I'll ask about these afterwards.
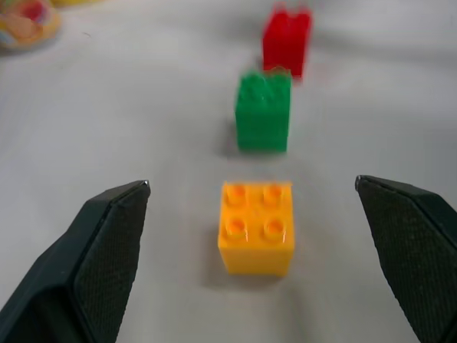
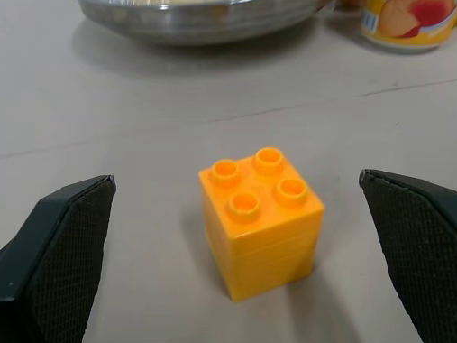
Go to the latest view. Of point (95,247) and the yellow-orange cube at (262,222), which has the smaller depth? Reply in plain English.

In the comparison between point (95,247) and the yellow-orange cube at (262,222), the closer to the camera is point (95,247).

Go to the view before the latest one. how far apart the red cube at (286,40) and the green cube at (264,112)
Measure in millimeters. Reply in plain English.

Taking depth into account, the red cube at (286,40) and the green cube at (264,112) are 71 millimeters apart.

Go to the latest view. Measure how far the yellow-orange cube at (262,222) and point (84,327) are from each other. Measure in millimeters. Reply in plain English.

A straight line from the yellow-orange cube at (262,222) to point (84,327) would be 57 millimeters long.

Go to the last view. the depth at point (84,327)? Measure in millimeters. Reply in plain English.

The z-distance from the camera to point (84,327) is 73 millimeters.

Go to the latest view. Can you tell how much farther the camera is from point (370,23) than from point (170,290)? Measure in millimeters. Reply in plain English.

Along the viewing axis, point (370,23) lies beyond point (170,290) by 129 millimeters.

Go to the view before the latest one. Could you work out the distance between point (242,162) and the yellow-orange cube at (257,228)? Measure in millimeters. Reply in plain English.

The yellow-orange cube at (257,228) lies at a distance from point (242,162) of about 70 millimeters.

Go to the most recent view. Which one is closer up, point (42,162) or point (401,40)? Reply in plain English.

Between point (42,162) and point (401,40), the lens is nearest to point (42,162).

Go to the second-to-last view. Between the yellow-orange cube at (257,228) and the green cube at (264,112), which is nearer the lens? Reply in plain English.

From the camera's viewpoint, the closer of the green cube at (264,112) and the yellow-orange cube at (257,228) is the yellow-orange cube.

